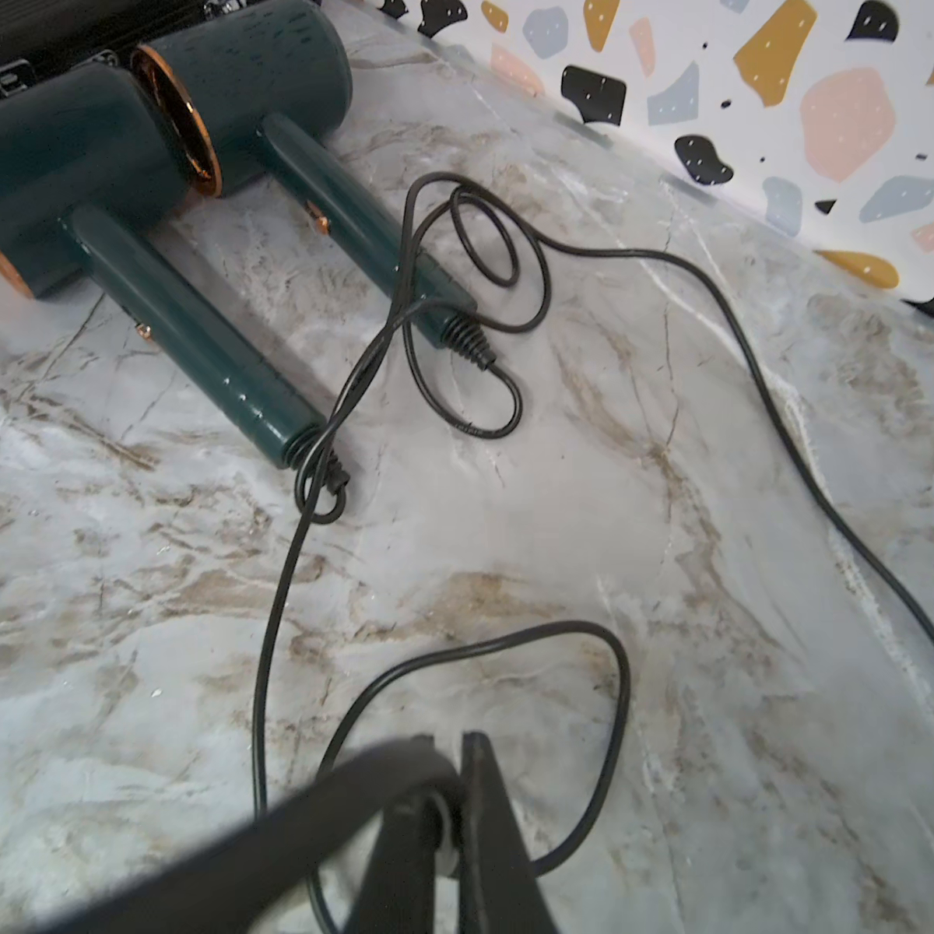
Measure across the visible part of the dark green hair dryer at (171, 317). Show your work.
Real span ≈ 21.8 cm
Endpoints: (4, 100), (287, 466)
Span in pixels = √((287 − 4)² + (466 − 100)²) = 463 px
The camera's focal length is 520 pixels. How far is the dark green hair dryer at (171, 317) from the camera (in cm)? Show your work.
Depth = focal length × real span / span in pixels = 520 × 21.8 / 463 = 24.5 cm
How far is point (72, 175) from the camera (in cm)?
26.3
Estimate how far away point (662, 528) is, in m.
0.27
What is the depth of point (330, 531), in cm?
25.6
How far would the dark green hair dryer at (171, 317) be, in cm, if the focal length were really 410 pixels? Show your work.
Depth = focal length × real span / span in pixels = 410 × 21.8 / 463 = 19.3 cm
